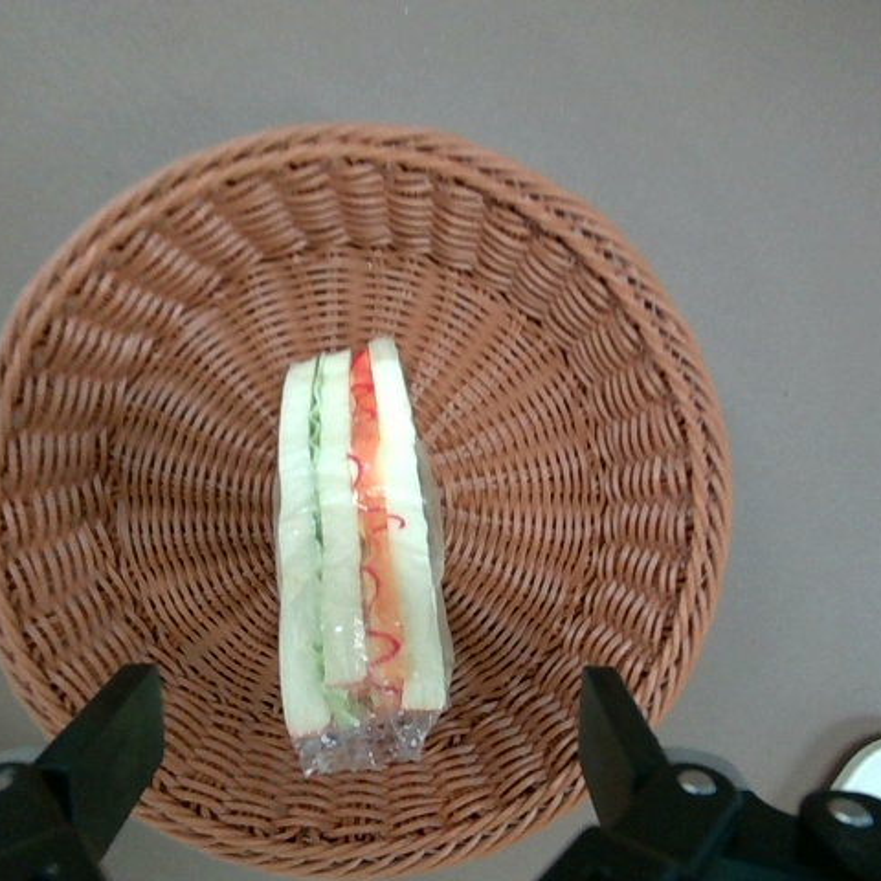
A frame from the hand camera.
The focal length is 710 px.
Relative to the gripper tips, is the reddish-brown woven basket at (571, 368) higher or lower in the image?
The reddish-brown woven basket at (571, 368) is higher in the image.
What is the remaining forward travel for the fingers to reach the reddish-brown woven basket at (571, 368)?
About 16.2 cm.
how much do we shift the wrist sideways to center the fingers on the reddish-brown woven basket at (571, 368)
Roughly 7.6 cm to the right for the reddish-brown woven basket at (571, 368).
